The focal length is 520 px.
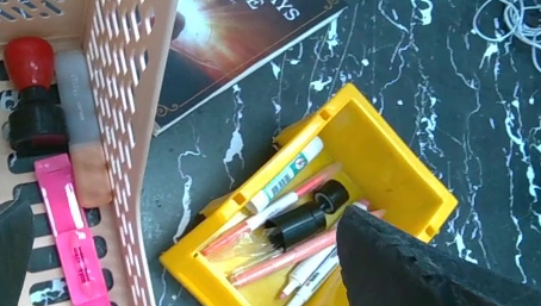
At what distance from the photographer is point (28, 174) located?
0.35 metres

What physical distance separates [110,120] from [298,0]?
0.22m

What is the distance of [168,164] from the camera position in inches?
15.60

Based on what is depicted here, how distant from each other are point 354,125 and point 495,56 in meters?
0.24

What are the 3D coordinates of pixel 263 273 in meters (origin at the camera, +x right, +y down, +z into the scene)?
(-0.006, 0.091, 0.394)

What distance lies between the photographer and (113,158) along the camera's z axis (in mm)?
330

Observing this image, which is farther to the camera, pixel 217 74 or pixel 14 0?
pixel 217 74

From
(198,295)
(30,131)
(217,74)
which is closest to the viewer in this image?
(30,131)

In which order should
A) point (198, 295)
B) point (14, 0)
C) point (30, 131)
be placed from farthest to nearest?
1. point (198, 295)
2. point (30, 131)
3. point (14, 0)

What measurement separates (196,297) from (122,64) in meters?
0.18

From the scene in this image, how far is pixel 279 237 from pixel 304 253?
0.076 feet

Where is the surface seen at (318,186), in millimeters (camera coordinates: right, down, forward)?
(37, 27, 432)

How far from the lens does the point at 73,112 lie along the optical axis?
0.35 metres

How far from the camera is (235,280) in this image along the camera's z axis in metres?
0.39

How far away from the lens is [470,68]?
53.8 centimetres

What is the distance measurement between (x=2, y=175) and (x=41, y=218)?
41 millimetres

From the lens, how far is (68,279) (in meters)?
0.34

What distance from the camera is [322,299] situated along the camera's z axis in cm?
39.3

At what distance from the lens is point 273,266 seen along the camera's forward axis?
396 millimetres

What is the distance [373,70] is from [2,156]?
0.33 meters

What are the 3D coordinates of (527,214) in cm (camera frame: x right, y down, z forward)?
(23.7, 5.8, 52.4)

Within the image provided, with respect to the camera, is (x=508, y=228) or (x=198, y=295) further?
(x=508, y=228)

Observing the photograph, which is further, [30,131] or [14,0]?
[30,131]
